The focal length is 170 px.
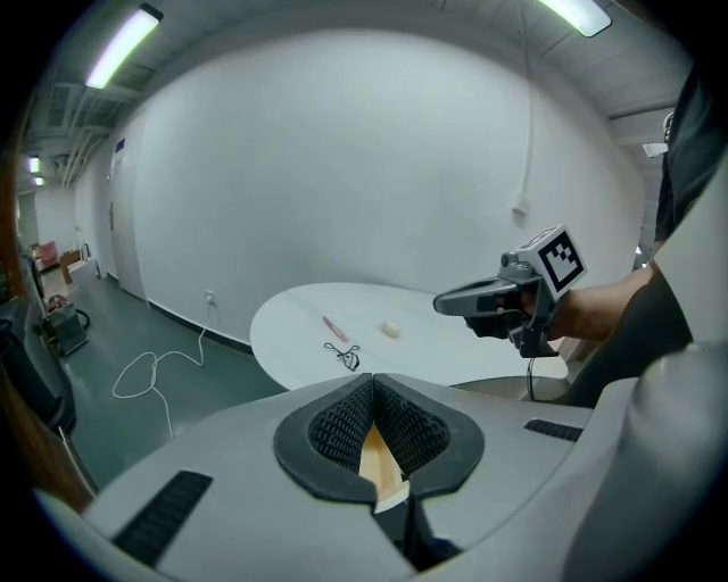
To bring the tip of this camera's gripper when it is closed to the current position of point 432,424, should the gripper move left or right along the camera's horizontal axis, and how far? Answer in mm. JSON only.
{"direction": "right", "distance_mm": 18}

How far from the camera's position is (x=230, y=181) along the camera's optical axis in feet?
2.286

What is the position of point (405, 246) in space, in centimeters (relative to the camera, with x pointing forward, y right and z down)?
(80.1, 17.6, -21.1)

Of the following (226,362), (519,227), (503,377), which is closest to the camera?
(503,377)

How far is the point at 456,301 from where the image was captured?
20.8 cm

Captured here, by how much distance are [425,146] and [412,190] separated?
0.223 m

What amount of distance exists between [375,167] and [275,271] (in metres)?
0.730

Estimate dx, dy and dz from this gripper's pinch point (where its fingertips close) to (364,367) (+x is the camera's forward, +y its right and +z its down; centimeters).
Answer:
(24.4, -1.7, 11.6)

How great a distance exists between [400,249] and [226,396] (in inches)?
52.26

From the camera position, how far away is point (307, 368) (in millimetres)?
317

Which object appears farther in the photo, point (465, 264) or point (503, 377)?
point (465, 264)

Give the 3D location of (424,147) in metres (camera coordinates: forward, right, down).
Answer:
(0.622, 0.252, -0.643)

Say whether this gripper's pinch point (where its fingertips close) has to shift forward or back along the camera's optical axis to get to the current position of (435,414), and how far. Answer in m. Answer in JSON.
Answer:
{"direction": "back", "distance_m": 0.051}

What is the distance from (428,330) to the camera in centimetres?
54.9

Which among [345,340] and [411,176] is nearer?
[345,340]

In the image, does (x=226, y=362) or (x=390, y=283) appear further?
(x=226, y=362)

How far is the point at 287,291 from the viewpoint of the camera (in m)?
0.587

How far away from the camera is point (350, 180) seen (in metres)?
0.699

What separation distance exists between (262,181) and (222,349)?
1.241 metres

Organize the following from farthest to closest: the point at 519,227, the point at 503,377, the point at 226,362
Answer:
the point at 226,362, the point at 519,227, the point at 503,377

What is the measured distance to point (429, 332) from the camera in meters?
0.535

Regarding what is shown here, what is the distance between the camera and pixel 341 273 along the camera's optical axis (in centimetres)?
86.5

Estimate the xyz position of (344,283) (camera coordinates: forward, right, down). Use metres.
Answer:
(0.770, -0.111, -0.029)

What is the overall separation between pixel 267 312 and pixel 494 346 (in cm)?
75.2

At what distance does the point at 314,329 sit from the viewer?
0.440m

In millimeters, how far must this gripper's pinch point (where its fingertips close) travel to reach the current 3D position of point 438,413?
55

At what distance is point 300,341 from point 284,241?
630 mm
